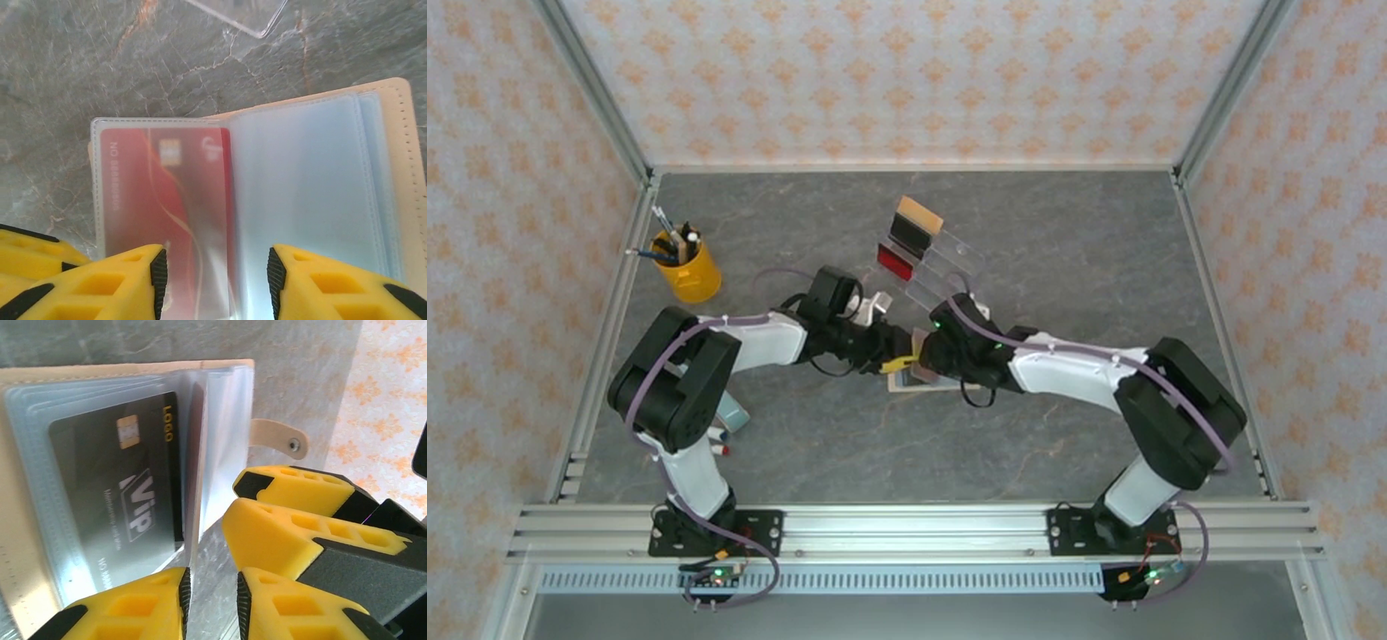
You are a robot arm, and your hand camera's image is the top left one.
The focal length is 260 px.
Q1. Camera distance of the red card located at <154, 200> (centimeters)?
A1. Roughly 10.1cm.

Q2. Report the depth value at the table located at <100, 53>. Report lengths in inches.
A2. Looks like 6.2in.

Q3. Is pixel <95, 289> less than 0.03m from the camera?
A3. No.

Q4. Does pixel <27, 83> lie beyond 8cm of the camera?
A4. Yes.

